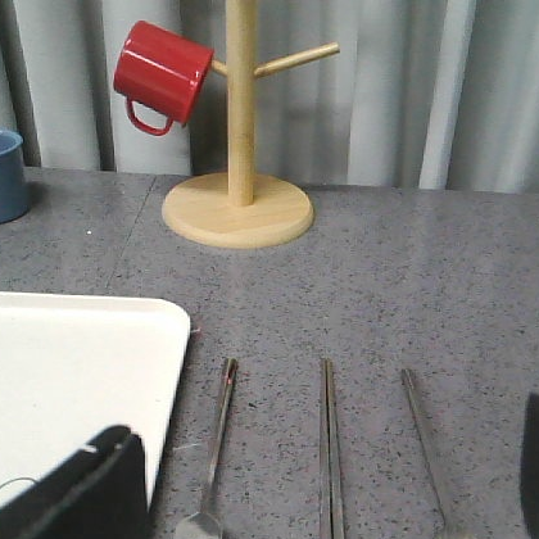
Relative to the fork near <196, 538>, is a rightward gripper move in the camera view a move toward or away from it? away from
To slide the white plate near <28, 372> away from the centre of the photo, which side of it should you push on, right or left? right
